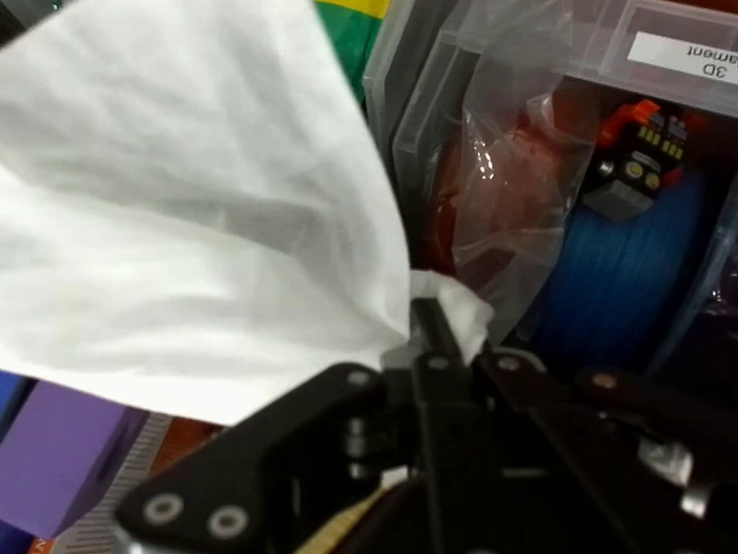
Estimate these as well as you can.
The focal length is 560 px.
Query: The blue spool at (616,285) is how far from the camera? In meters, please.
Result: 0.346m.
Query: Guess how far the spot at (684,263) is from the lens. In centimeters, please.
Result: 33.6cm.
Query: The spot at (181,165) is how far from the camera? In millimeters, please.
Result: 185mm.
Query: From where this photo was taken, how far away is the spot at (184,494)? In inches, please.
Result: 3.3in.
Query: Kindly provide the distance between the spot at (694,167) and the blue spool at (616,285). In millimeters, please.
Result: 88mm.
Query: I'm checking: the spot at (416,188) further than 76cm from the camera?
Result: No.
